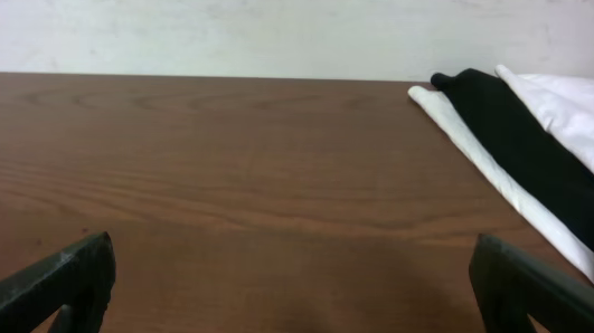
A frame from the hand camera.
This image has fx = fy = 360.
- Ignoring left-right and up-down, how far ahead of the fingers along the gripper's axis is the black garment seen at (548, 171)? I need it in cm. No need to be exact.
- It's 24 centimeters.
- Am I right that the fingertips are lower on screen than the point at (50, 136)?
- Yes.
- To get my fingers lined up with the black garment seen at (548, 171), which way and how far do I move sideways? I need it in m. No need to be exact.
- About 0.25 meters right.
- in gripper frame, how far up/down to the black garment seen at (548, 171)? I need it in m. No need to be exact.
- Move 0.11 meters down.
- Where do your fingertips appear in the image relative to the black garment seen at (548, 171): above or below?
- In the image, the fingertips are below the black garment seen at (548, 171).
